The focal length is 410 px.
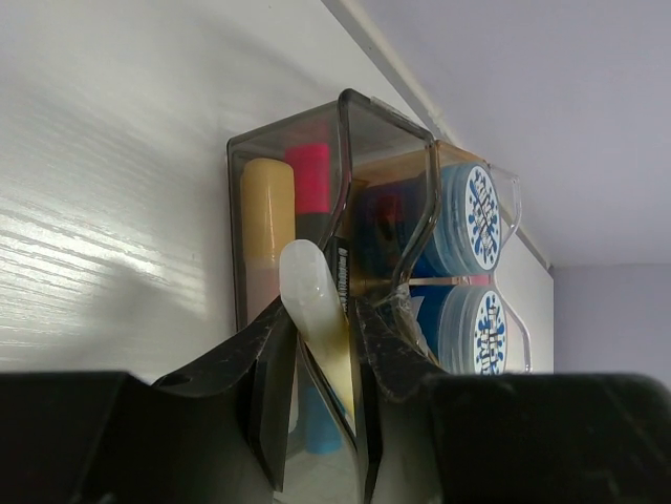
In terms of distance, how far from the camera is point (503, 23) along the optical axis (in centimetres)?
29.9

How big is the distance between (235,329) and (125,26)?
0.123m

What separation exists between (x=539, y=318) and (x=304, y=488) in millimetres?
543

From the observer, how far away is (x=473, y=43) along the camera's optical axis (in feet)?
1.051

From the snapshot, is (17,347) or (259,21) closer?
(17,347)

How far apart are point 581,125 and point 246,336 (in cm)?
42.1

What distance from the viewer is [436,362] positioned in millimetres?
206

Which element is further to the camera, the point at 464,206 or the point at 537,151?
the point at 537,151

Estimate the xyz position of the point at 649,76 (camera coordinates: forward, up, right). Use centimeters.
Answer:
(32.8, 14.6, 25.1)

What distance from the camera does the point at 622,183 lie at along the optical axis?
1.600 feet

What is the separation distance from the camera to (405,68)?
13.67 inches

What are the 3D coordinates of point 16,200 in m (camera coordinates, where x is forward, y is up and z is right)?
(0.117, 0.017, -0.093)

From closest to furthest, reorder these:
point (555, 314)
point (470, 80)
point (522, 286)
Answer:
point (470, 80), point (522, 286), point (555, 314)

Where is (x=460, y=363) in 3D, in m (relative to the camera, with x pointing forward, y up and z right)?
(0.202, -0.052, 0.060)

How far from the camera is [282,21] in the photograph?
8.46 inches

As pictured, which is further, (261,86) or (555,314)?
(555,314)

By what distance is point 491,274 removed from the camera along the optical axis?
0.239 meters

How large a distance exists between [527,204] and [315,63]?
0.439 meters

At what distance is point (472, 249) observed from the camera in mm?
206

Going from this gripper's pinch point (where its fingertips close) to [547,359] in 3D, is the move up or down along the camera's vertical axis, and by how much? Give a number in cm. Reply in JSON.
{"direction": "down", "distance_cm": 14.9}

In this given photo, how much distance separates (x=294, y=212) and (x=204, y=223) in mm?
37

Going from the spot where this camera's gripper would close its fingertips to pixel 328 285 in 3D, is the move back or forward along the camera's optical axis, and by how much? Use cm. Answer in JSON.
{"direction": "back", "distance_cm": 2.5}

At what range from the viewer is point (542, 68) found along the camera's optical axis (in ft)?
1.100

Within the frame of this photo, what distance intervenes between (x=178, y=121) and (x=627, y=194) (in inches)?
21.72

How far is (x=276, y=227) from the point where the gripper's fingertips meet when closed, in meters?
0.037

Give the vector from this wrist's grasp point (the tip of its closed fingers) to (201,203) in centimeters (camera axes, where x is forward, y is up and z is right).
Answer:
(1.8, 3.9, -5.0)

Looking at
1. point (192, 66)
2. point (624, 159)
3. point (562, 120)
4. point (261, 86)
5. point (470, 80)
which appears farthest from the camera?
point (624, 159)
